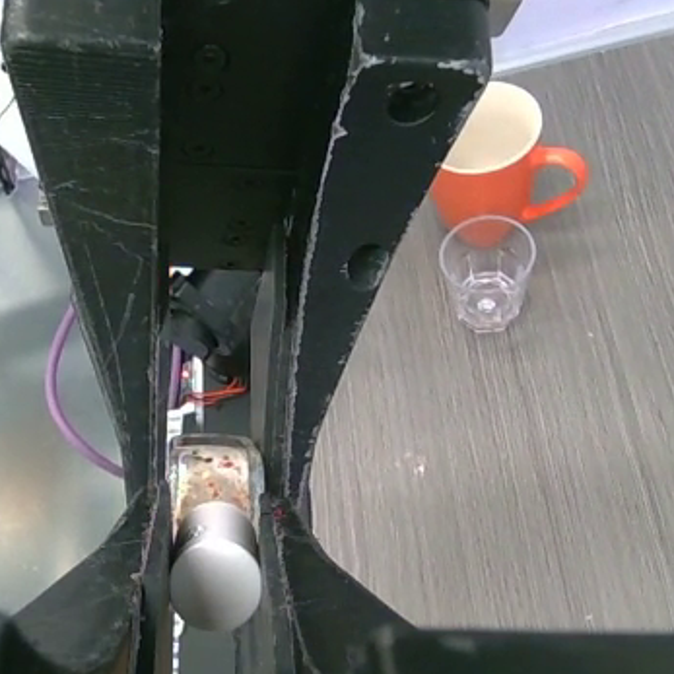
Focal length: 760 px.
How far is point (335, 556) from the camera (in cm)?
54.4
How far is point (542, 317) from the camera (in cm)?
56.7
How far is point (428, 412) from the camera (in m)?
0.564
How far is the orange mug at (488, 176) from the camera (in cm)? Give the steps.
Real span ≈ 8.5 cm
Opposite edges: (442, 214), (539, 136)
Span in the image = sqrt((539 - 442)^2 + (214 - 136)^2) = 124 px
Depth = focal length * real span / span in the image = 760 * 8.5 / 124 = 52.1 cm
